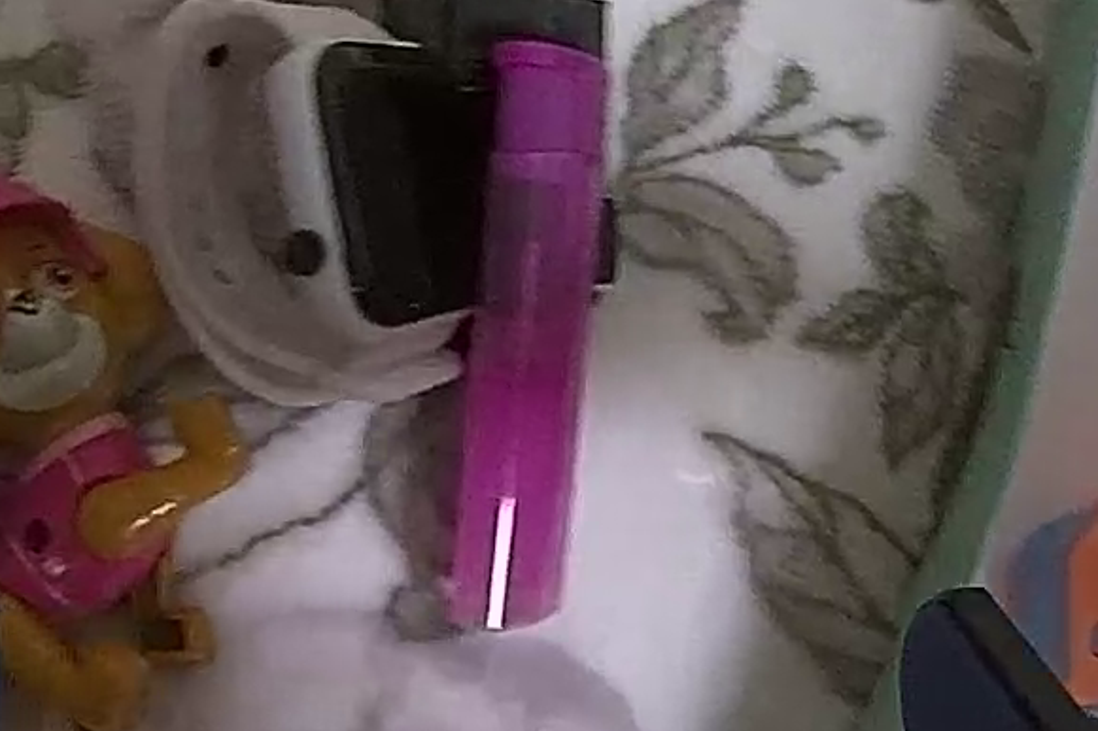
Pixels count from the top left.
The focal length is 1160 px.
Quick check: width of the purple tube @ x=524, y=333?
1.7 cm
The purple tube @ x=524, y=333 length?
7.9 cm
